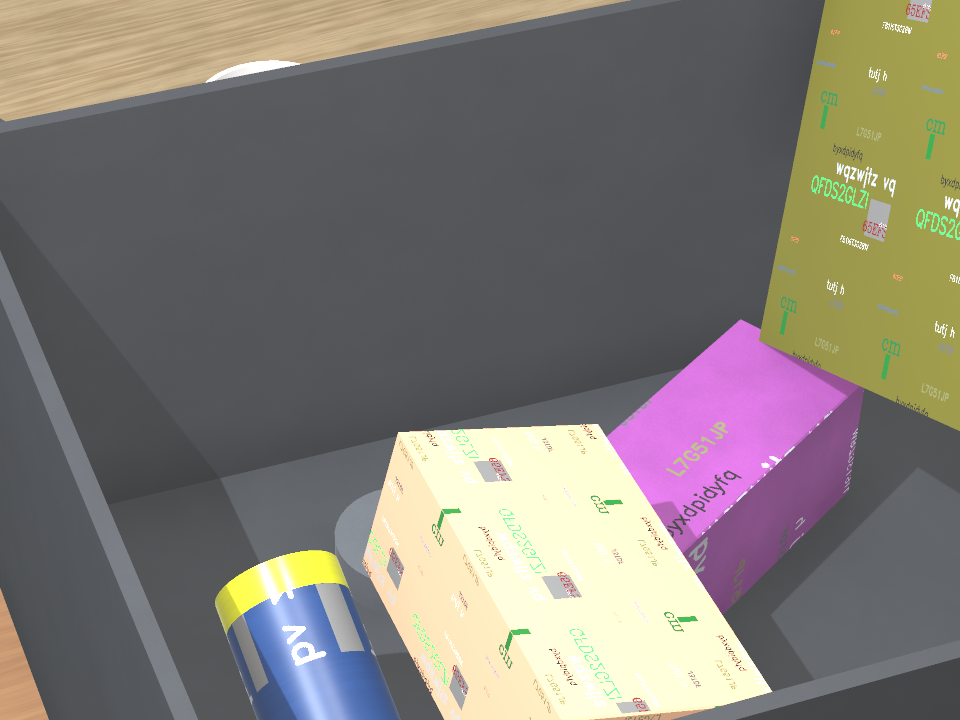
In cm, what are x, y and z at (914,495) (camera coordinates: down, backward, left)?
(6.3, -133.2, -20.2)

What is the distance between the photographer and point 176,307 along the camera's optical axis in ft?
4.111

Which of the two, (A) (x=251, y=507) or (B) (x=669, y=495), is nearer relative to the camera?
(B) (x=669, y=495)

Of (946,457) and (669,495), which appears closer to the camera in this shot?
(669,495)

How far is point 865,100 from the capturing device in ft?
4.066

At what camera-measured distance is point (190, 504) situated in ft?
4.307

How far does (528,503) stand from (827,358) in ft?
0.662

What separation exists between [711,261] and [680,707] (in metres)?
0.377

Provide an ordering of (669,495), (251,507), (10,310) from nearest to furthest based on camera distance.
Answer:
1. (10,310)
2. (669,495)
3. (251,507)

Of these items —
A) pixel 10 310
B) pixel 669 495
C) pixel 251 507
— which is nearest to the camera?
pixel 10 310

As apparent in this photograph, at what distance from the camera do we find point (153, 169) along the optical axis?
3.942 feet

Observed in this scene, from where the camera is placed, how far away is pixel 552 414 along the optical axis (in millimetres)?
1368

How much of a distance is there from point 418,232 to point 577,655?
300mm

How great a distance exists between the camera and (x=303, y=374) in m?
1.306

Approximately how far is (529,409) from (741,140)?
0.167 meters

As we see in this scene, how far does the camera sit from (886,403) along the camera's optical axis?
1.381 m

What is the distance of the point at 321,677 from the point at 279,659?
0.062 feet

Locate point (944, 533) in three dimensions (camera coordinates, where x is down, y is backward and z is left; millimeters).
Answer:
(80, -1313, -213)

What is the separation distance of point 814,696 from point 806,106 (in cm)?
41.8

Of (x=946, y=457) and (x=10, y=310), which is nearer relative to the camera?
(x=10, y=310)

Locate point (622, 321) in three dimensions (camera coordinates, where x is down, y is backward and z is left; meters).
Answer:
(-0.018, -1.361, -0.068)

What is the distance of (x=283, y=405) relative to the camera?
131.3 centimetres

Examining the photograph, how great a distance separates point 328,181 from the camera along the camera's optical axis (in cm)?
124.1
